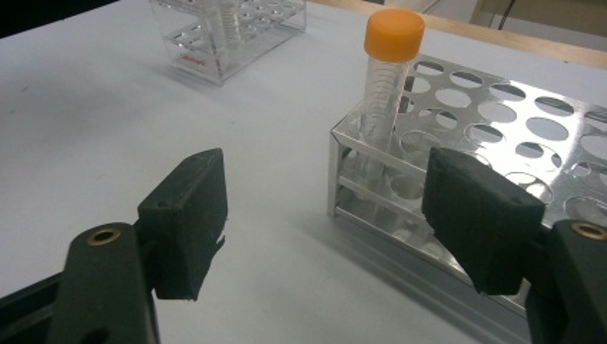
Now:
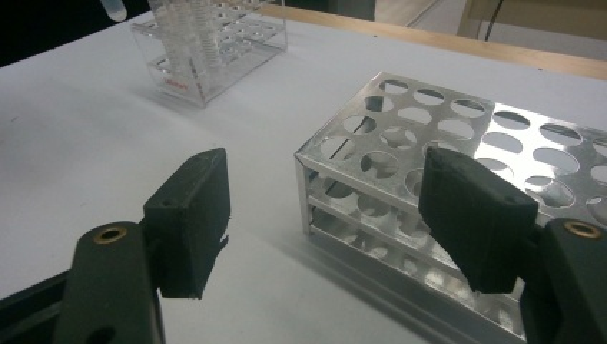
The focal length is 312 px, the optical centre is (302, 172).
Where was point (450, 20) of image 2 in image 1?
[460, 13]
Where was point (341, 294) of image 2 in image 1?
[367, 277]
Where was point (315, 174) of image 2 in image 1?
[348, 151]
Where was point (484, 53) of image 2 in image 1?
[508, 44]
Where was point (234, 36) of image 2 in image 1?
[252, 14]
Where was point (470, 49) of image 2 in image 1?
[491, 39]
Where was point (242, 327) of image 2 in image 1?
[267, 306]
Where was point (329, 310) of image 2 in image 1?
[356, 293]
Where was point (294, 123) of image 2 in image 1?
[314, 105]
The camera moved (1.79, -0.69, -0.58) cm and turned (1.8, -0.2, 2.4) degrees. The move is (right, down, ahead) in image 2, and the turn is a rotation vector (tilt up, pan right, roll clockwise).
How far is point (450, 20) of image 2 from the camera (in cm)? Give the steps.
In image 1: (460, 13)
Lens distortion: small
Corrected for the turn = (460, 13) rotated by (-1.8, 0.2, -2.4) degrees = (452, 19)
Disparity in x = 452 - 450 = 2 px, too small to triangulate
Estimated depth ≈ 219.4 cm
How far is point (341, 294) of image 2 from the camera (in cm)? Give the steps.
In image 1: (367, 277)
Lens distortion: small
Corrected for the turn = (367, 277) rotated by (-1.8, 0.2, -2.4) degrees = (373, 285)
Disparity in x = 373 - 341 = 32 px
Pixels from centre = 373 - 302 = 71 px
Depth = (focal length * move right - pixels from centre * move ahead) / disparity = (312 * 1.79 - 71 * (-0.58)) / 32 = (558.48 - (-41.18)) / 32 = 599.66 / 32 = 18.7 cm
